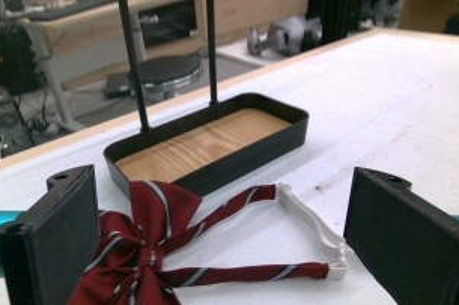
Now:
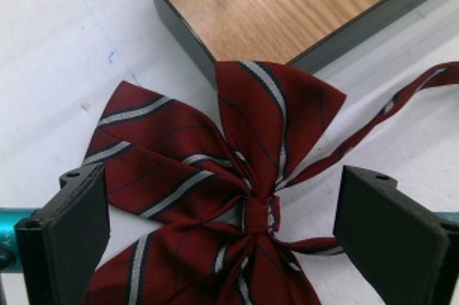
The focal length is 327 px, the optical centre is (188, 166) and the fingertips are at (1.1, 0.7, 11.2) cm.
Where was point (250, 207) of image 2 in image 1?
[142, 253]
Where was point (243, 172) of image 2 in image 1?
[140, 236]
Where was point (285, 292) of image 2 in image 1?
[160, 303]
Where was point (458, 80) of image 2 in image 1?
[270, 196]
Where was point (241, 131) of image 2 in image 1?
[141, 215]
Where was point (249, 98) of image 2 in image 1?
[146, 198]
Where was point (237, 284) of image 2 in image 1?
[127, 299]
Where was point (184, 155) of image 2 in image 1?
[108, 233]
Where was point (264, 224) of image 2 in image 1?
[148, 260]
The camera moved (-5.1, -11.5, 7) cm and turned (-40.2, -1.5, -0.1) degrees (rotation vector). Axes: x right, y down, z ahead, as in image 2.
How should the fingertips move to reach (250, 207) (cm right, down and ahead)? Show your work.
Match in image 1: (142, 253)
Lens distortion: small
With the camera's turn undone = (142, 253) rotated by (40.2, 1.5, 0.1) degrees = (148, 11)
Parallax in y = 11 - 207 = -196 px
Pixels from centre = 11 - 166 = -155 px
Depth = (focal length * move down - pixels from centre * move ahead) / parallax = (327 * (-11.5) - (-155) * 7) / (-196) = (-3760.5 - (-1085)) / (-196) = -2675.5 / (-196) = 13.7 cm
Right of the camera = (x - centre x) * depth / focal length = (250 - 188) * 13.7 / 327 = 2.6 cm
Down from the camera = (y - centre y) * depth / focal length = (207 - 166) * 13.7 / 327 = 1.7 cm
Offset = (right, down, depth) - fingertips = (2.6, 1.7, 13.7) - (1.1, 0.7, 11.2) = (1.5, 1.0, 2.5) cm
Is that point where the fingertips would close? no
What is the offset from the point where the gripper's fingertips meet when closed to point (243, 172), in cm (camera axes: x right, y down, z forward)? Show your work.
Match in image 1: (140, 236)
Lens distortion: small
With the camera's turn undone = (140, 236) rotated by (40.2, 1.5, 0.1) degrees = (144, -9)
Parallax in y = -9 - 172 = -181 px
Pixels from centre = -9 - 166 = -175 px
Depth = (focal length * move down - pixels from centre * move ahead) / parallax = (327 * (-11.5) - (-175) * 7) / (-181) = (-3760.5 - (-1225)) / (-181) = -2535.5 / (-181) = 14.0 cm
Right of the camera = (x - centre x) * depth / focal length = (243 - 188) * 14.0 / 327 = 2.4 cm
Down from the camera = (y - centre y) * depth / focal length = (172 - 166) * 14.0 / 327 = 0.3 cm
Offset = (right, down, depth) - fingertips = (2.4, 0.3, 14.0) - (1.1, 0.7, 11.2) = (1.3, -0.4, 2.8) cm
Is that point where the fingertips would close? no
